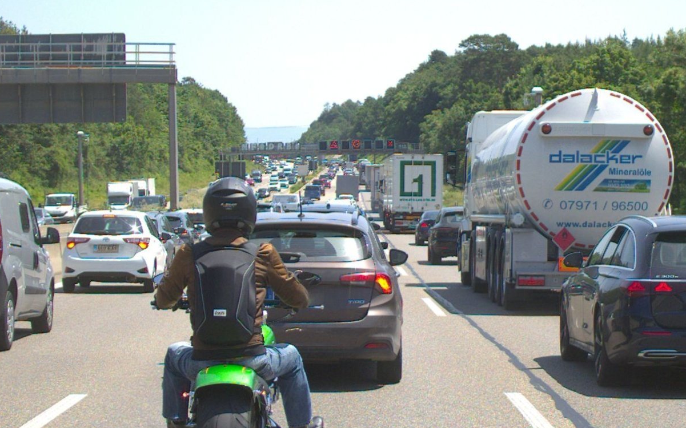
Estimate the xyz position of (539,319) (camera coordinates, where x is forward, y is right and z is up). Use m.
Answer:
(27.04, 2.72, -1.45)

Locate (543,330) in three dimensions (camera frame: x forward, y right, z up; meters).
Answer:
(24.76, 2.54, -1.47)

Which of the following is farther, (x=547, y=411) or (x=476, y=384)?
(x=476, y=384)

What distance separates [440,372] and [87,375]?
3.30 metres

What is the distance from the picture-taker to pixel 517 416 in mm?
14351

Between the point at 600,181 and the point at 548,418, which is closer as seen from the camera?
the point at 548,418

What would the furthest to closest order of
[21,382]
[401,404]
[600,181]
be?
1. [600,181]
2. [21,382]
3. [401,404]

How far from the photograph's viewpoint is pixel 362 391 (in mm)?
16107

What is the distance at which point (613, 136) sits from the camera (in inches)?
1129

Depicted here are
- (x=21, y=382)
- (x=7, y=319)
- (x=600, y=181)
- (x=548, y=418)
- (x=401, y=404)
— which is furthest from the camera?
(x=600, y=181)

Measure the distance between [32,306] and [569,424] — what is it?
845 cm

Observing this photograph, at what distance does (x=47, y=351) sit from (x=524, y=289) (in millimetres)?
10975

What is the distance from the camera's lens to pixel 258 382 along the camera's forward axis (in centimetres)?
933

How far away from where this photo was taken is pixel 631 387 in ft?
53.1

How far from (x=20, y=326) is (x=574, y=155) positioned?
11000 mm

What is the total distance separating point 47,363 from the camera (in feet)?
61.9

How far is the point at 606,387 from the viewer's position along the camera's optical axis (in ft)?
55.3

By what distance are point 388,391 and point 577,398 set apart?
155 centimetres

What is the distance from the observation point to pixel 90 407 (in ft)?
48.7

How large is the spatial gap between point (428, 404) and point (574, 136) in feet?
46.2

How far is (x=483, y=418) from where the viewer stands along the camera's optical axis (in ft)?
46.8

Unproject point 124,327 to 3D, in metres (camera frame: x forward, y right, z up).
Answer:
(24.54, -2.74, -1.42)

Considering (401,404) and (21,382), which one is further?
(21,382)
